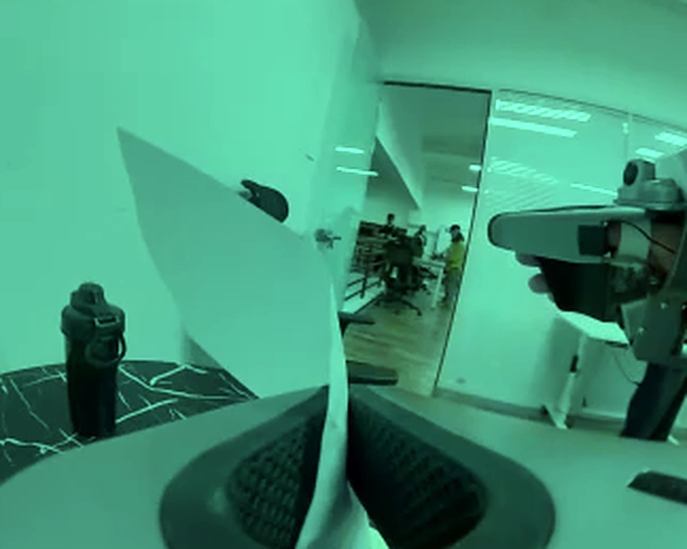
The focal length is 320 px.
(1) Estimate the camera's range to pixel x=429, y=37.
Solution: About 7.3 ft.
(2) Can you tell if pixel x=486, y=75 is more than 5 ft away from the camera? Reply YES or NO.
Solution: YES.
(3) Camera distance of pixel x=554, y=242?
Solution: About 0.6 ft.
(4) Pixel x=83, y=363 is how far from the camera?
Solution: About 1.2 ft.
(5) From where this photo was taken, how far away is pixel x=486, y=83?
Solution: About 7.0 ft.
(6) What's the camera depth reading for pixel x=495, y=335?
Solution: About 7.0 ft.
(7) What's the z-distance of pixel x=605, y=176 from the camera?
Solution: About 6.0 ft.
